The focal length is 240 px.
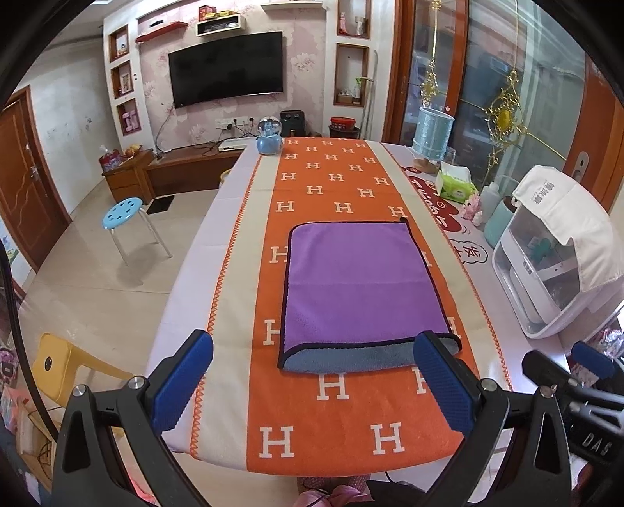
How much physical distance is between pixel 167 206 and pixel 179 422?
2.218m

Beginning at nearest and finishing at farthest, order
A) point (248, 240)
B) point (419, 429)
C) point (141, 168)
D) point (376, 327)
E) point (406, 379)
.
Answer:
point (419, 429)
point (406, 379)
point (376, 327)
point (248, 240)
point (141, 168)

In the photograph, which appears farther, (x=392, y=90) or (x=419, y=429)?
(x=392, y=90)

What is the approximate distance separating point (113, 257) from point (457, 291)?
2218 millimetres

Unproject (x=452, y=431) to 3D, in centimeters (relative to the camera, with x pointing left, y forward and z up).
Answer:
(-21.1, 24.5, -24.8)

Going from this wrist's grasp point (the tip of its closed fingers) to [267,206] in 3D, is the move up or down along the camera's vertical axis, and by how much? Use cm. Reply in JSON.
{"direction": "up", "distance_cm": 18.6}

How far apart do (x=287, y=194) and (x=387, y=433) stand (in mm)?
601

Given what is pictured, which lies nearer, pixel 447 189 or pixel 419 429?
pixel 419 429

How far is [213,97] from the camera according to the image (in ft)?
5.644

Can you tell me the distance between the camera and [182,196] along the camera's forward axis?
206.7 centimetres

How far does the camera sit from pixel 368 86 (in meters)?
1.674

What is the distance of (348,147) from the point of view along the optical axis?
936mm

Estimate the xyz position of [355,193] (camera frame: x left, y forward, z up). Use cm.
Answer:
(-12.8, 66.2, 20.4)

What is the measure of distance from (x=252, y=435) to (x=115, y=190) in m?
2.731

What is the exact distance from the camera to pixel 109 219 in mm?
1072

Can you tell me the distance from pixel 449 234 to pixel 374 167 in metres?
0.392

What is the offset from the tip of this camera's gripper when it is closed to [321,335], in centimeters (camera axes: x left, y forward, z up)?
(-1.7, 23.2, -7.6)

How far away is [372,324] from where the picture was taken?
376 millimetres

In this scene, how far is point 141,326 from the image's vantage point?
1138mm

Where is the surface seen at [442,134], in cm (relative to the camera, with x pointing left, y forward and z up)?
(-47.6, 67.6, 46.8)

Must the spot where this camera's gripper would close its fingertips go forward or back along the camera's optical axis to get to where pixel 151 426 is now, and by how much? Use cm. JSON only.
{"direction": "back", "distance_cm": 8.4}

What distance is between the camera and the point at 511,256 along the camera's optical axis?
0.385m

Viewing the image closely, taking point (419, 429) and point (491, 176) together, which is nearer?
point (419, 429)

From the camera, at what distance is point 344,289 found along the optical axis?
423 mm

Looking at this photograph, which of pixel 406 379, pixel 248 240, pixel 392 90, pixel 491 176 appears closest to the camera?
pixel 406 379

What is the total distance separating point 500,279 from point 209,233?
2.335 ft

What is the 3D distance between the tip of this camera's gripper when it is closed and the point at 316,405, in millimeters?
225
